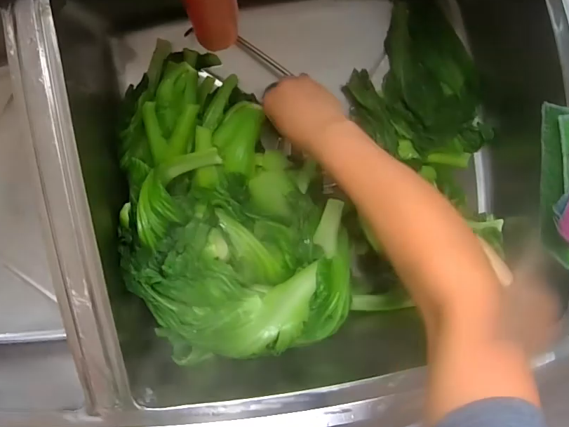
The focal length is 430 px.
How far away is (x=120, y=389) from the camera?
14.31 inches

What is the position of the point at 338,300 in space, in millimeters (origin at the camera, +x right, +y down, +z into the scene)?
(63, 95, 474)

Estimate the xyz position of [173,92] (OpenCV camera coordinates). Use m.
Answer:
(-0.122, -0.140, 0.468)

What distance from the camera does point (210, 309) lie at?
0.42 meters

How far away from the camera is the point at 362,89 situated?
0.55m

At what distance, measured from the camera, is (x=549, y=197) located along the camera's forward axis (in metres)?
0.45

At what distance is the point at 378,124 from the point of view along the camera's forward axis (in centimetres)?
54.7

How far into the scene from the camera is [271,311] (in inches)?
16.46

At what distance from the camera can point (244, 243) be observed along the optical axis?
17.40 inches

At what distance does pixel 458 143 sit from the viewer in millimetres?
577

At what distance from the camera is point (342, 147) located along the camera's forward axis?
380 mm
